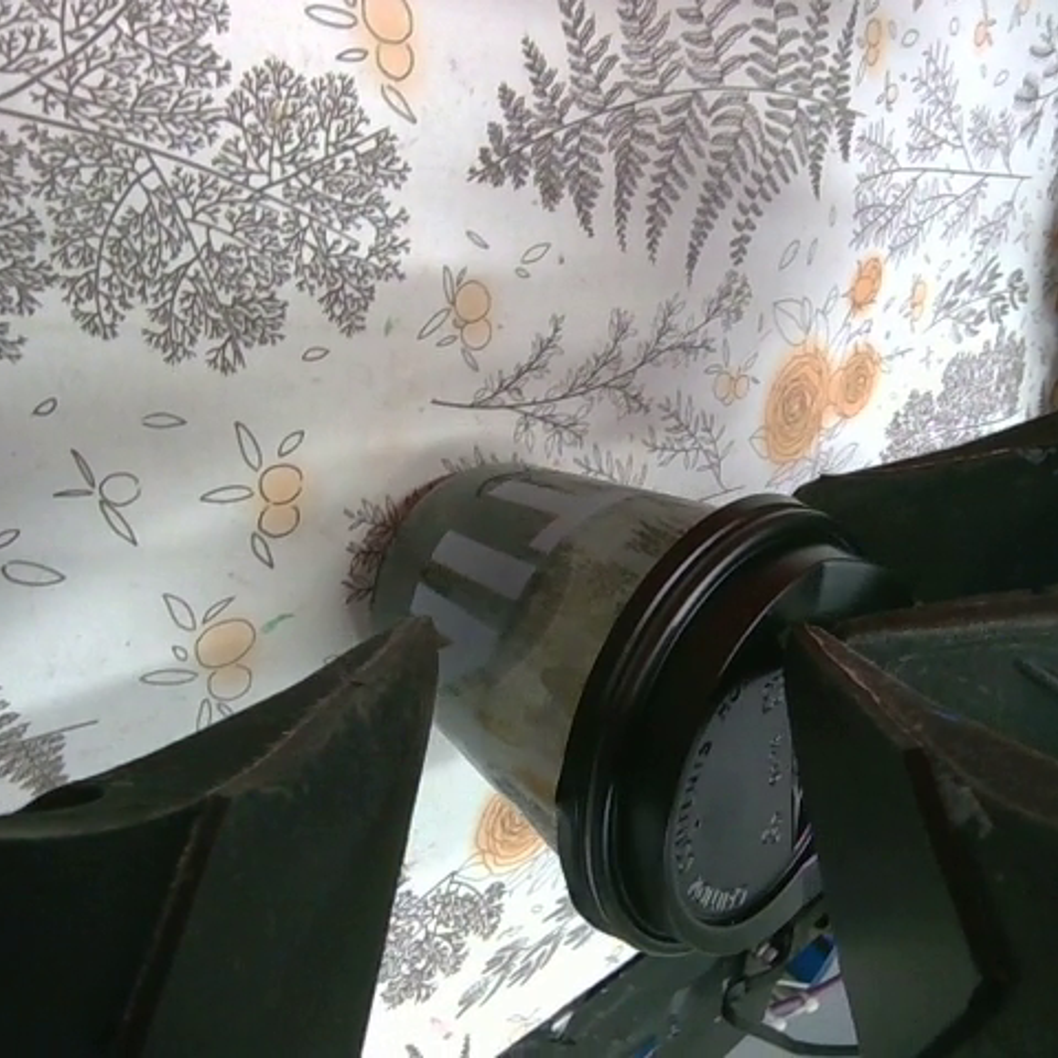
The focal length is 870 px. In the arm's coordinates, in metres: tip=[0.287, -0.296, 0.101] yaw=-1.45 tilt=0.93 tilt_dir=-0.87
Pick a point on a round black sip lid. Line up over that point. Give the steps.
Round black sip lid: at (682, 825)
Where the gripper would land: (541, 608)
Offset right in the image ≈ -0.010 m, after correcting for the viewing angle (in raw pixels, the point is right of the landing spot)
Offset up in the image ≈ -0.018 m
Image right, in the arm's axes = (cos(yaw), sin(yaw)) = (cos(-1.45), sin(-1.45)) = (0.121, -0.993)
Image up, in the arm's axes = (-sin(yaw), cos(yaw)) = (0.993, 0.121)
Move = offset right * image right + offset up * image up = -0.010 * (0.121, -0.993) + (-0.018) * (0.993, 0.121) = (-0.019, 0.008) m
New position = tip + move = (0.287, -0.296) + (-0.019, 0.008) = (0.268, -0.288) m
Length of the move = sqrt((-0.019)^2 + 0.008^2) = 0.021 m
Already lined up (within 0.02 m)? 0.021 >= 0.02, so no
